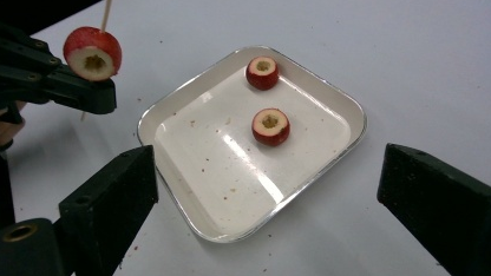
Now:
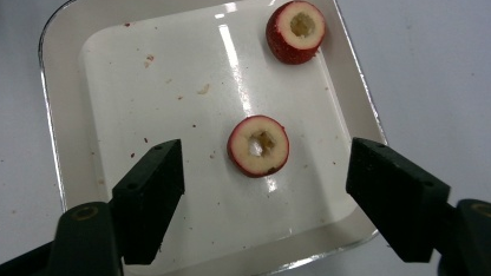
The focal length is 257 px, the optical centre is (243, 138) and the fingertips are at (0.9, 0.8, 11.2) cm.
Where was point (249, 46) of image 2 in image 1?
[243, 92]
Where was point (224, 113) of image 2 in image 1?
[245, 126]
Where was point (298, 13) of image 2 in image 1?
[258, 62]
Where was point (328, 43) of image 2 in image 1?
[282, 69]
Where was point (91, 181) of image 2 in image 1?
[185, 193]
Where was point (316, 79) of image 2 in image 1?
[287, 88]
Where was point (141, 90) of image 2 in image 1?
[194, 137]
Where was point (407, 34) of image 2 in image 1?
[326, 48]
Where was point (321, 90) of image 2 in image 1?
[292, 91]
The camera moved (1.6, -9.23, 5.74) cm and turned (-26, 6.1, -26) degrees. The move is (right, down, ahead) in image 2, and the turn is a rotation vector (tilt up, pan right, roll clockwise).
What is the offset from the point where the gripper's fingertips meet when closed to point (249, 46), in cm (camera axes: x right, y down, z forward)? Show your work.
Same point in image 1: (243, 92)
Lens distortion: small
Corrected for the turn = (243, 92) rotated by (26, -6.1, 26) degrees = (268, -46)
Disparity in y = -46 - 46 = -92 px
Pixels from centre = -46 - 138 = -184 px
Depth = (focal length * move down - pixels from centre * move ahead) / disparity = (257 * (-9.23) - (-184) * 5.74) / (-92) = (-2372.11 - (-1056.16)) / (-92) = -1315.95 / (-92) = 14.3 cm
Right of the camera = (x - centre x) * depth / focal length = (249 - 243) * 14.3 / 257 = 0.3 cm
Down from the camera = (y - centre y) * depth / focal length = (46 - 138) * 14.3 / 257 = -5.1 cm
Offset = (right, down, depth) - fingertips = (0.3, -5.1, 14.3) - (0.9, 0.8, 11.2) = (-0.6, -5.9, 3.1) cm
If I closed now, would that point be between the fingertips? no
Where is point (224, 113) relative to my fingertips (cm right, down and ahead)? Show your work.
Same point in image 1: (245, 126)
Lens distortion: small
Corrected for the turn = (245, 126) rotated by (26, -6.1, 26) degrees = (251, -3)
Disparity in y = -3 - 113 = -116 px
Pixels from centre = -3 - 138 = -141 px
Depth = (focal length * move down - pixels from centre * move ahead) / disparity = (257 * (-9.23) - (-141) * 5.74) / (-116) = (-2372.11 - (-809.34)) / (-116) = -1562.77 / (-116) = 13.5 cm
Right of the camera = (x - centre x) * depth / focal length = (224 - 243) * 13.5 / 257 = -1.0 cm
Down from the camera = (y - centre y) * depth / focal length = (113 - 138) * 13.5 / 257 = -1.3 cm
Offset = (right, down, depth) - fingertips = (-1.0, -1.3, 13.5) - (0.9, 0.8, 11.2) = (-1.9, -2.1, 2.3) cm
If I closed now, would that point be between the fingertips? no
